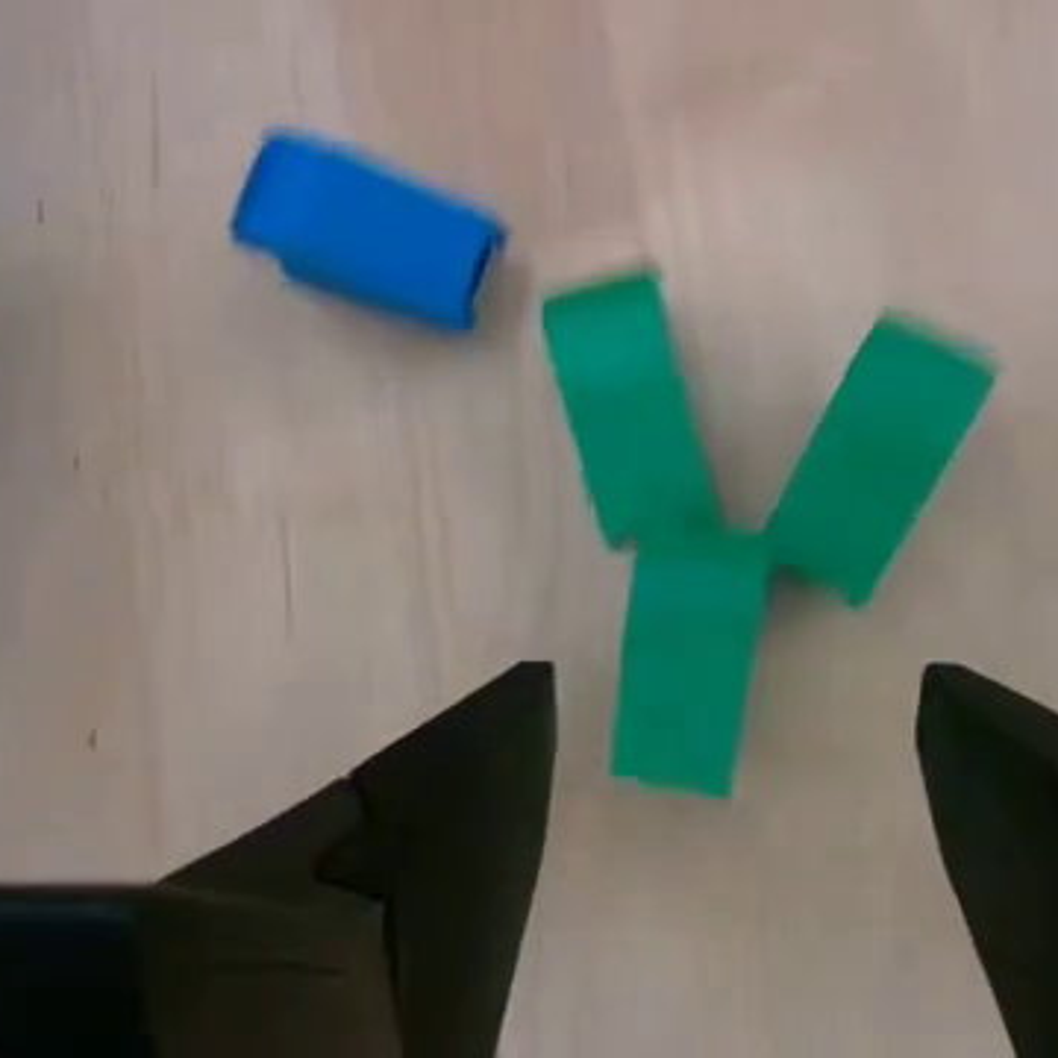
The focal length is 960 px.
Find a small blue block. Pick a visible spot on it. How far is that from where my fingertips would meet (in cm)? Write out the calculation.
Where the fingertips would meet: at (734, 705), depth ≈ 11.0 cm
Small blue block: at (374, 236), depth ≈ 14.3 cm
Ahead = object depth − fingertip depth = 14.3 − 11.0 = 3.3 cm
Right of the fingertips ≈ -5.1 cm
Down from the fingertips ≈ -6.5 cm
Straight-line distance = √(ahead² + right² + down²) = √(3.3² + (-5.1)² + (-6.5)²) = 8.9 cm
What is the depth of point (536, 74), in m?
0.16
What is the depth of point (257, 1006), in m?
0.04
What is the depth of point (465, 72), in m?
0.16
